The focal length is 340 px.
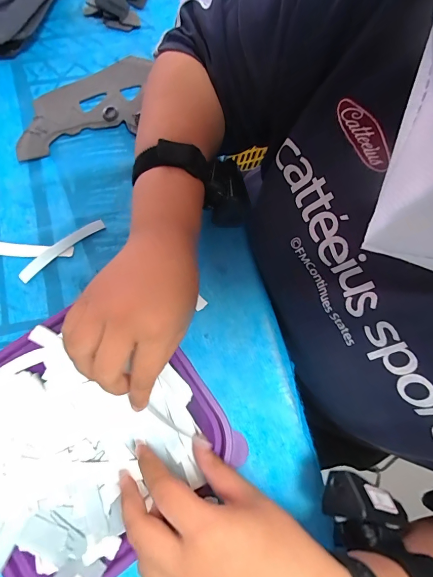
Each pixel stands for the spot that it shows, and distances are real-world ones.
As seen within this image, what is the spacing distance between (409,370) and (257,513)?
0.14m

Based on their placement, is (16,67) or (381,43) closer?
(381,43)

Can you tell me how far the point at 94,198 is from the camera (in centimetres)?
36.1

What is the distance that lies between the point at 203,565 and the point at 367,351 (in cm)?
17.8

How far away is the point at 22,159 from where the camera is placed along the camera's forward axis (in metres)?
0.36

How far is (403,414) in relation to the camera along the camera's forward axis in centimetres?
25.9

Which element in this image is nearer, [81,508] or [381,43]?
[381,43]

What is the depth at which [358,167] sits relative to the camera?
0.25m

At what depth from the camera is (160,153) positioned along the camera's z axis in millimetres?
257

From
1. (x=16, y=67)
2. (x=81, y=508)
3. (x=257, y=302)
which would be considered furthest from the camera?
(x=16, y=67)

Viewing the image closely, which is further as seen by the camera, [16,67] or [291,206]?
[16,67]

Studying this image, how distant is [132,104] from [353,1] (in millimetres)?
280

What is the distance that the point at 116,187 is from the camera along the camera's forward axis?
1.212ft

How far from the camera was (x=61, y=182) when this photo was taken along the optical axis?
0.36 metres

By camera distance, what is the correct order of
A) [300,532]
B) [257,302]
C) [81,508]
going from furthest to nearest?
[257,302] → [81,508] → [300,532]

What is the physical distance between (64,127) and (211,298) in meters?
0.28

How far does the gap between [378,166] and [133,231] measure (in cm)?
18.5

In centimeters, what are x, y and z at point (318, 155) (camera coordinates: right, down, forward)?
(8.2, -10.8, 26.9)

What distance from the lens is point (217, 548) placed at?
0.630 feet

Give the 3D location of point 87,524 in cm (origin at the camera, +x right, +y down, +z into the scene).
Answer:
(-9.6, 17.4, 25.5)

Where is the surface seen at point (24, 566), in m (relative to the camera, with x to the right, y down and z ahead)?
(-0.135, 0.195, 0.242)

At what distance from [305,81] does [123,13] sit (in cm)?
36.1

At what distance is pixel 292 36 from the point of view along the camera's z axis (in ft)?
0.77
